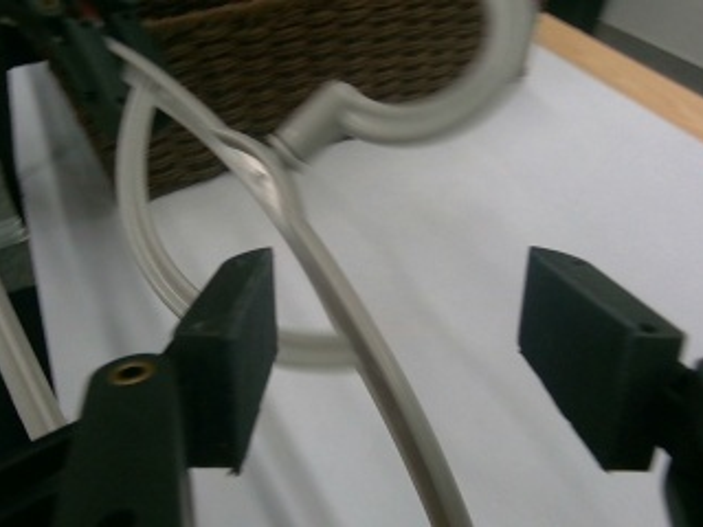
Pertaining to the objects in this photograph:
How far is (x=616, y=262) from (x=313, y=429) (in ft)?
0.727

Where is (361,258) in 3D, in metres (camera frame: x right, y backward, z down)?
(0.007, -0.317, -0.004)

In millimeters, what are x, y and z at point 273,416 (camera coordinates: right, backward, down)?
(-41, -250, 80)

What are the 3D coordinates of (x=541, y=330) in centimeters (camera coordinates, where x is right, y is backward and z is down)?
(3.9, -9.8, 1.4)

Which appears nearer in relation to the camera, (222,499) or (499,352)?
(222,499)

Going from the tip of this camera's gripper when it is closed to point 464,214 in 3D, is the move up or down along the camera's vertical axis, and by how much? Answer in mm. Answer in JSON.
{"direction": "up", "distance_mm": 44}

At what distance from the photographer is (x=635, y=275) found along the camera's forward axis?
303 mm

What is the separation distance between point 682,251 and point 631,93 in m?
0.213

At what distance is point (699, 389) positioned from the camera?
0.066 meters

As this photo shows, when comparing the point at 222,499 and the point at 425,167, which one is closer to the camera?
the point at 222,499

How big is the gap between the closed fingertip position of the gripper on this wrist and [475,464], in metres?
0.159

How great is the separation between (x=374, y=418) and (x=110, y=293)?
185mm

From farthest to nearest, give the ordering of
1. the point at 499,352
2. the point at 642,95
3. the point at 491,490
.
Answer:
the point at 642,95 → the point at 499,352 → the point at 491,490

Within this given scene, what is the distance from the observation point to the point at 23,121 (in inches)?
16.27

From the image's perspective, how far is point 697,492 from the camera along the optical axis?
66mm

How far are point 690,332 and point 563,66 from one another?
0.298 metres

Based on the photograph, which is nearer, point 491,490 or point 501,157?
point 491,490

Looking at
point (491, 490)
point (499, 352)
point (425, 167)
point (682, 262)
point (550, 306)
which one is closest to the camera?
point (550, 306)

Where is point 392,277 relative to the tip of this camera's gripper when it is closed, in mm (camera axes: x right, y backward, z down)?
(16, -194, 1)

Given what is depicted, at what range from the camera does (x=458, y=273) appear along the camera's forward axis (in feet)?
1.006

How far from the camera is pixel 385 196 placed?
0.352 m

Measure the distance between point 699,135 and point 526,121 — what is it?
0.549ft

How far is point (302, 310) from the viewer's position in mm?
291

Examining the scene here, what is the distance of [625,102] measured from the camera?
16.78 inches

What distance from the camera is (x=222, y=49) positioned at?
29.9cm

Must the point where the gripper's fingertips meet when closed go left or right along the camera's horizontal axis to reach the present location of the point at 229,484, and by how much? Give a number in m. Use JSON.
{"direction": "left", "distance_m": 0.069}

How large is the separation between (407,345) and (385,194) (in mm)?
127
